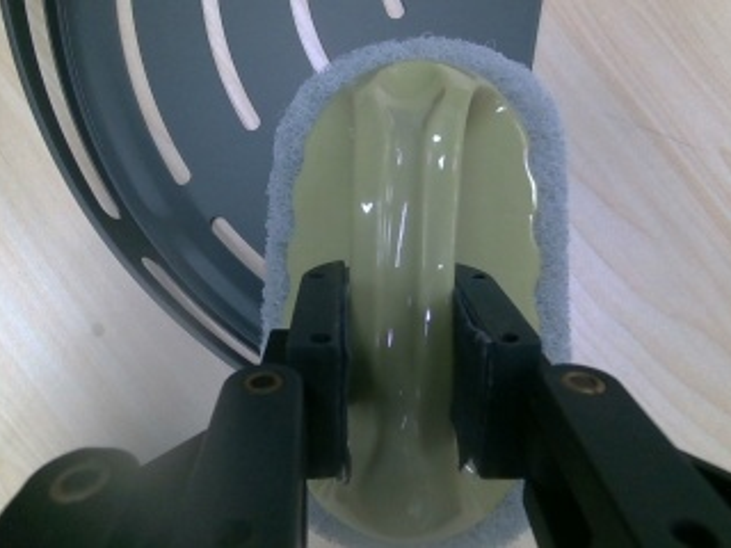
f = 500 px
(1) Which one is closer to the lens, the spot at pixel (474, 215) or the spot at pixel (44, 434), in this image? Reply in plain English.
Solution: The spot at pixel (474, 215), I think.
(2) What's the distance from my viewpoint to the rack at (140, 126)? No need to be exact. Reply in plain English.
Solution: The rack at (140, 126) sits about 22 centimetres away.
(3) Which is farther out, the spot at pixel (581, 129) or the spot at pixel (76, 514)? Reply in plain English.
Solution: The spot at pixel (581, 129), by depth.
(4) Estimate how far from the lens the spot at pixel (410, 387) is. No need to be exact. Reply in plain English.
Solution: 9 centimetres or so.
(5) Quick sanity check: the spot at pixel (211, 300) more than 10 centimetres out from the camera?
Solution: Yes.
(6) How much distance separates the camera from the spot at pixel (119, 277)? No need to be exact. Reply in plain English.
Solution: 23 centimetres, roughly.
(7) how far between the rack at (140, 126) and the spot at pixel (410, 387)
No need to be exact. Reply in plain English.
Solution: Around 19 centimetres.
